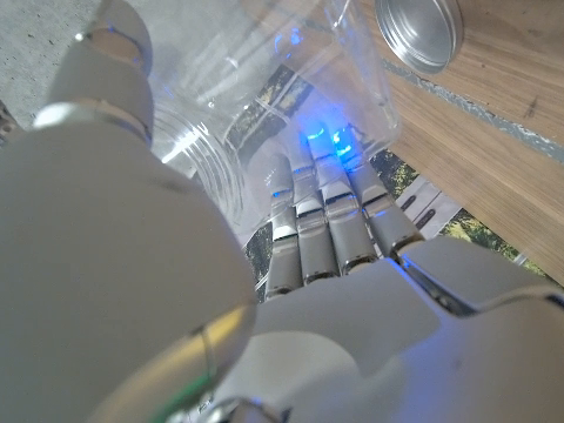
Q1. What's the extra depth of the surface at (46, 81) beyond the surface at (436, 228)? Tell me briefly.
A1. In this image, the surface at (46, 81) is behind the surface at (436, 228) by roughly 21.8 cm.

